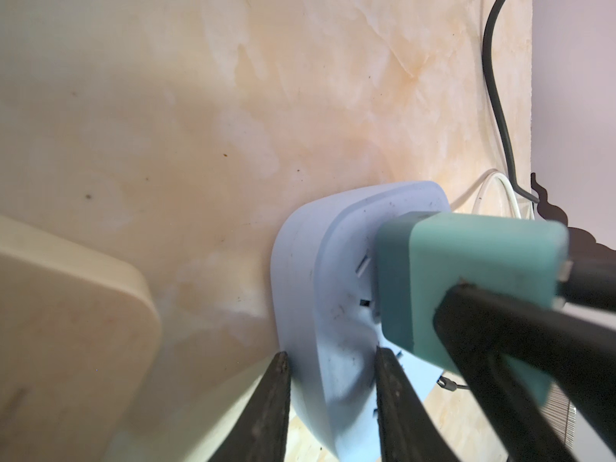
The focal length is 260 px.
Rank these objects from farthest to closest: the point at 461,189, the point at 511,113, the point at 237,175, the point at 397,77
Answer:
the point at 511,113, the point at 461,189, the point at 397,77, the point at 237,175

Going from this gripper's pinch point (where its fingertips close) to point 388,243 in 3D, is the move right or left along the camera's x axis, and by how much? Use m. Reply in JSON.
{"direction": "right", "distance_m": 0.019}

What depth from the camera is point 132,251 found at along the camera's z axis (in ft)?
0.24

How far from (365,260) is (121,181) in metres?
0.07

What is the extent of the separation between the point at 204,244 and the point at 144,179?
24 mm

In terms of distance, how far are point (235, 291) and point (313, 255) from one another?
33mm

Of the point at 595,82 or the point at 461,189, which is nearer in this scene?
the point at 461,189

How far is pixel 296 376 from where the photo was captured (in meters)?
0.10

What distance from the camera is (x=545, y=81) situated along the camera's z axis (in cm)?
37.4

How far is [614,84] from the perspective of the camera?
319 mm

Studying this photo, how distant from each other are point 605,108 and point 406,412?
52.0 centimetres

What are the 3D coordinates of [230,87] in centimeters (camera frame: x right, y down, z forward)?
(-2.5, -4.5, 8.7)

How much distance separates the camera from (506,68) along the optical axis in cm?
25.7

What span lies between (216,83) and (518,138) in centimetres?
36.6

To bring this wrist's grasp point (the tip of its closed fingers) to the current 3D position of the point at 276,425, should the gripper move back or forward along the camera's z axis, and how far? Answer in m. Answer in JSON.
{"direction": "back", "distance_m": 0.019}

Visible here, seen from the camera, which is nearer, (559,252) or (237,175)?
(559,252)

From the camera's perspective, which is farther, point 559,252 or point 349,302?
point 349,302

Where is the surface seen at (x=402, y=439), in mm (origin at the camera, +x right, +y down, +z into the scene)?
(22, 46, 61)

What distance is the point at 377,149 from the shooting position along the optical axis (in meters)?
0.14

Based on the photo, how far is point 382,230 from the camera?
0.09 metres

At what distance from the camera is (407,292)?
0.265ft

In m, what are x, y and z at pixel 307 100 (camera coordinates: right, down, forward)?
(0.000, -0.051, 0.106)

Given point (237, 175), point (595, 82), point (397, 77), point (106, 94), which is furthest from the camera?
point (595, 82)

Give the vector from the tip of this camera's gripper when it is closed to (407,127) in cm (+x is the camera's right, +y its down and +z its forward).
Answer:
(5.3, -10.7, 5.5)

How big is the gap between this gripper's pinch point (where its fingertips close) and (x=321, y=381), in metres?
0.01

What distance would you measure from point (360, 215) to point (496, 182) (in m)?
0.25

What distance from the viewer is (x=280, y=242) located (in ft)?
0.31
